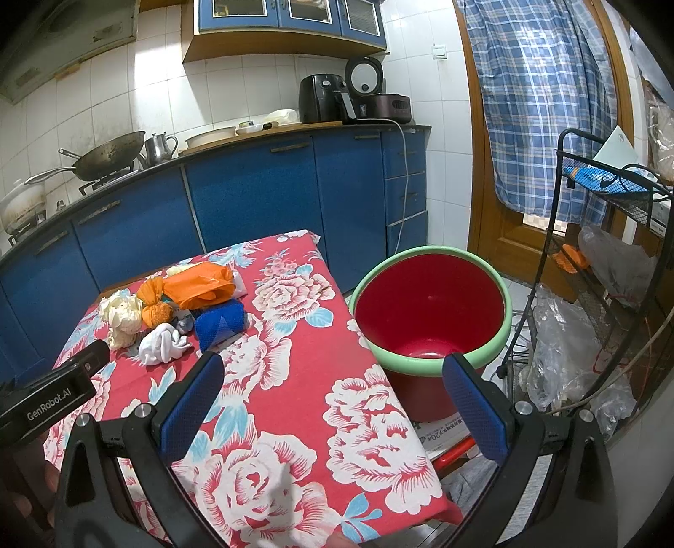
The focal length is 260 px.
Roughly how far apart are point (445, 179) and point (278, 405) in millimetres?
1457

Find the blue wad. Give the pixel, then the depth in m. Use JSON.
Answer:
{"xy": [221, 322], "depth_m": 0.275}

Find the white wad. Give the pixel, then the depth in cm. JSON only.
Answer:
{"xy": [162, 345], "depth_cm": 23.3}

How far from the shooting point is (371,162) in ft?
3.478

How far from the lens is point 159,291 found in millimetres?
288

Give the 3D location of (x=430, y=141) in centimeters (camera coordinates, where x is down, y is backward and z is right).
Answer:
(-78.6, -124.8, 54.2)

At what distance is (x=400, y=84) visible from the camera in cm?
117.7

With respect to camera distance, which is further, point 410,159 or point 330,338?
point 410,159

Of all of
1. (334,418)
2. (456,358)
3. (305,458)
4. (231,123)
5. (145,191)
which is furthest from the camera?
(231,123)

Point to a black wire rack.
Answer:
(551, 238)

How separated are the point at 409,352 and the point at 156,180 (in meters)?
0.806

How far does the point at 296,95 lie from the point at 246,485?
5.271ft

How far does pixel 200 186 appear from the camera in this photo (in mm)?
665

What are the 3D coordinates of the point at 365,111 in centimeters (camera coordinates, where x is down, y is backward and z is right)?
(-86.3, -112.7, 15.3)

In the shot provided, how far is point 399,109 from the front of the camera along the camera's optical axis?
107.0 centimetres

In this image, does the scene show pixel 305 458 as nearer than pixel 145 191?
Yes

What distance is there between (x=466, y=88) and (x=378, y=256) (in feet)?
3.429

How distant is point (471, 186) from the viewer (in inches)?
47.32

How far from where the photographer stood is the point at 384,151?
3.566 ft

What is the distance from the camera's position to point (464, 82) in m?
0.909
